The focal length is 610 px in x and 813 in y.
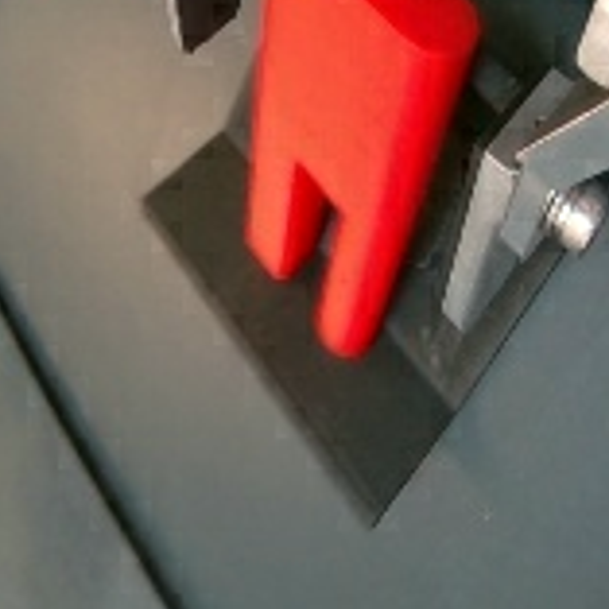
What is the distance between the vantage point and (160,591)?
28.7 cm

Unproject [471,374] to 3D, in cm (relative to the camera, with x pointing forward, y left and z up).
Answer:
(19.8, -5.4, -1.7)

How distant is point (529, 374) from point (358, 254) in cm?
6.8

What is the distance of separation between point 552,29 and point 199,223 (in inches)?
5.00

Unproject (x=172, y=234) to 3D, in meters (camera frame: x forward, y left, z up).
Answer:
(0.218, 0.048, 0.019)

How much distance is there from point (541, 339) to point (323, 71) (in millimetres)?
99

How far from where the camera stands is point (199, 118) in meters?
0.251

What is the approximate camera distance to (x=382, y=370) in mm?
206

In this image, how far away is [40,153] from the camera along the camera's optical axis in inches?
12.00

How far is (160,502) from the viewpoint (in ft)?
0.943

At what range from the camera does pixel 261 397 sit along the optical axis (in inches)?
9.87

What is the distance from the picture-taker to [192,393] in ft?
0.886

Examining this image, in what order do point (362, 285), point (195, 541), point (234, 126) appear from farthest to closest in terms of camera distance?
point (195, 541)
point (234, 126)
point (362, 285)

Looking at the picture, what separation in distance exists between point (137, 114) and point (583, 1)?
0.602ft

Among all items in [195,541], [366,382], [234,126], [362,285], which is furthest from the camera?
[195,541]

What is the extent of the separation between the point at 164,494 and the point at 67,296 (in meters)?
0.091

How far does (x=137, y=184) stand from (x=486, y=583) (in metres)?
0.189

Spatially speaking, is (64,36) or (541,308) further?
(64,36)

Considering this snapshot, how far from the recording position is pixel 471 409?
20.7 centimetres

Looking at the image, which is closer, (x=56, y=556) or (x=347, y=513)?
(x=347, y=513)

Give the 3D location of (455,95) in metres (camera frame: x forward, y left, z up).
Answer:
(0.131, -0.033, 0.035)

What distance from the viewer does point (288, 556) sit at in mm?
253

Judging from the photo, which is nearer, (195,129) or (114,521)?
(195,129)
